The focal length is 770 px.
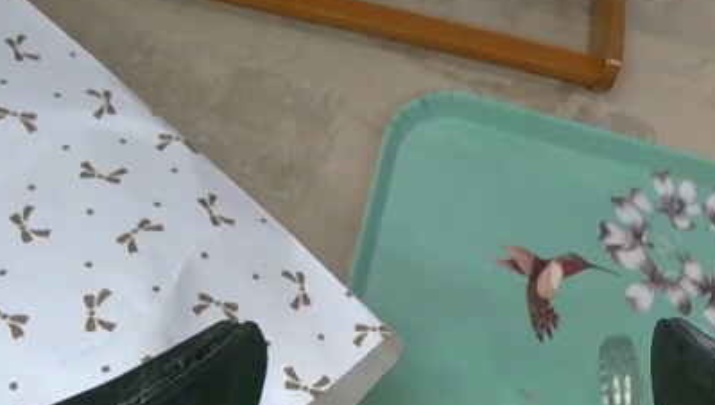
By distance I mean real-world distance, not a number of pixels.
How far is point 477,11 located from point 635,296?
21.9 centimetres

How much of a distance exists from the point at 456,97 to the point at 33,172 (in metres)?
0.248

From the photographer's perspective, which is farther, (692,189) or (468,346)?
(692,189)

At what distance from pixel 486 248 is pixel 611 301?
0.271 ft

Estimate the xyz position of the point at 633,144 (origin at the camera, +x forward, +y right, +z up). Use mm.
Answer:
(480, 179, 38)

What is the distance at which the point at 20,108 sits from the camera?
34.1 centimetres

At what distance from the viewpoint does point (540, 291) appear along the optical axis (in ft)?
1.460

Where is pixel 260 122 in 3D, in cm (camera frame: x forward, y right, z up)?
(47.7, -5.5, 4.7)

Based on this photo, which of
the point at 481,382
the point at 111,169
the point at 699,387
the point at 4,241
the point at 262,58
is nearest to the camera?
the point at 699,387

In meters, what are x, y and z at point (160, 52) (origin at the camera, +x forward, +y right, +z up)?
(0.488, -0.114, 0.089)

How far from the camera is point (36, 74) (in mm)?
357

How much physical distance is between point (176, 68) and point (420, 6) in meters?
0.160

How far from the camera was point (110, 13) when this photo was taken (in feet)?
1.626

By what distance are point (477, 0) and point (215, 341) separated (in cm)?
43.9

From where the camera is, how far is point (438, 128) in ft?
1.586

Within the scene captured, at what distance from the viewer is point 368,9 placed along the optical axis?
0.493 m

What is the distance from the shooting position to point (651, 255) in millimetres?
460

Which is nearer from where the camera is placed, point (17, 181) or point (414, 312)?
point (17, 181)

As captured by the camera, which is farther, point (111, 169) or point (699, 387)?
point (111, 169)

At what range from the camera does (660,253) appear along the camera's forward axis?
18.17 inches

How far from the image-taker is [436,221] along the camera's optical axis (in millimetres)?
458

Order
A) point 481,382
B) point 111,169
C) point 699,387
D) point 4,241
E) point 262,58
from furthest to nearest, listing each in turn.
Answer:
point 262,58 > point 481,382 > point 111,169 > point 4,241 > point 699,387

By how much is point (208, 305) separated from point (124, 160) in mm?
75
